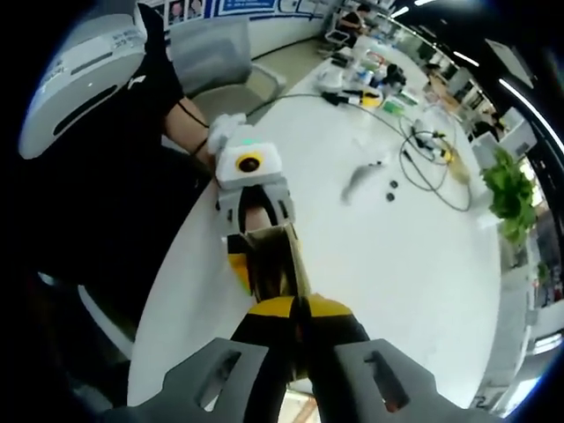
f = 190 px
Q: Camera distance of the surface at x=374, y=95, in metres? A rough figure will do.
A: 0.49 metres.
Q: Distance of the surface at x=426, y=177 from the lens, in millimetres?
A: 478 millimetres.
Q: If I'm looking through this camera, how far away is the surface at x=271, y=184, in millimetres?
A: 235 millimetres.
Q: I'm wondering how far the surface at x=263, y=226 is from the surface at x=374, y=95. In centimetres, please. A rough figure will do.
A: 55 centimetres.
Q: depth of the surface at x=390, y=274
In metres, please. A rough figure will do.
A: 0.32 metres.
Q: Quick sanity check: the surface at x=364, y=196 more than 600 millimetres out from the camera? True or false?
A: False.
